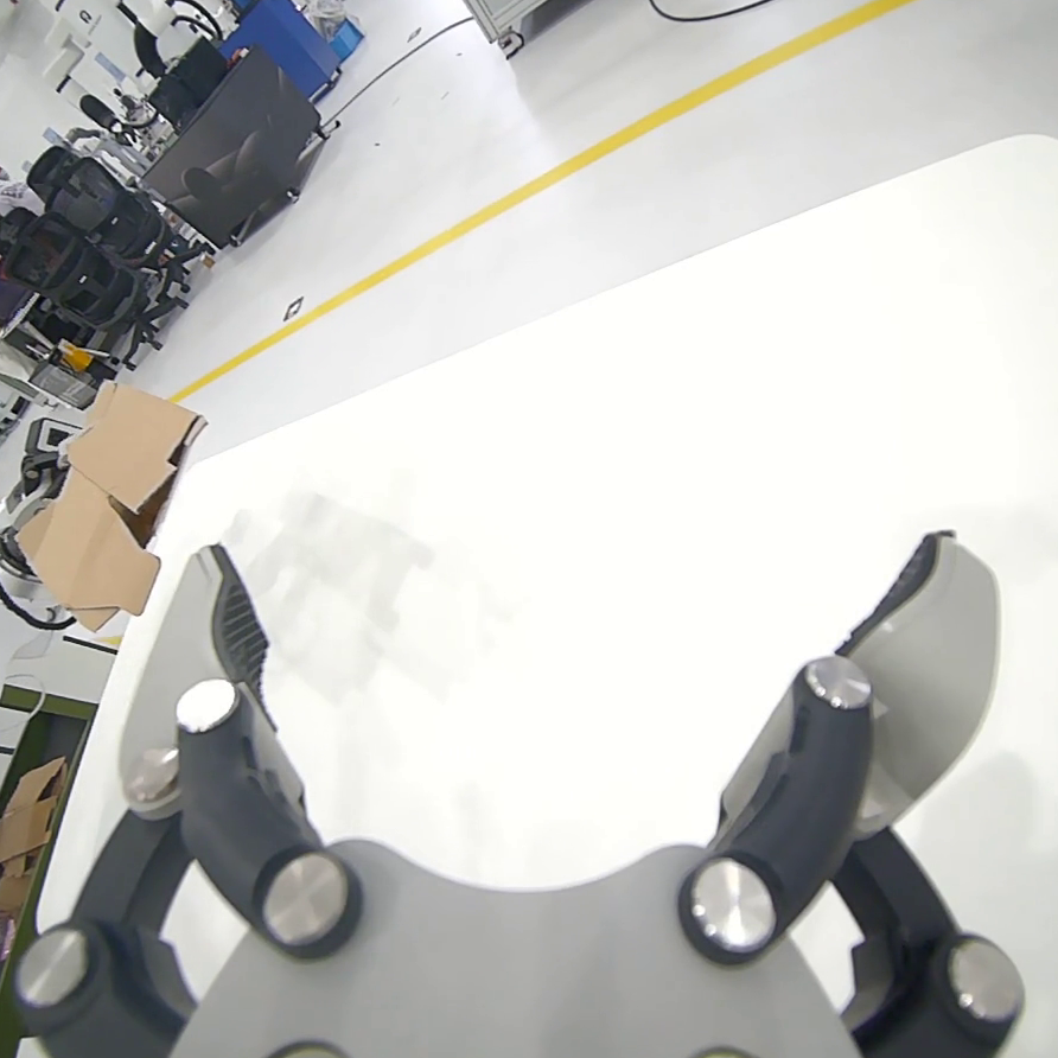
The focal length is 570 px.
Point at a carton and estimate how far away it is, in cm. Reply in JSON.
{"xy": [89, 541], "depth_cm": 35.9}
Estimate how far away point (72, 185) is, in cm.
275.4
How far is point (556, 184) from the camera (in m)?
1.88
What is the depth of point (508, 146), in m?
2.23
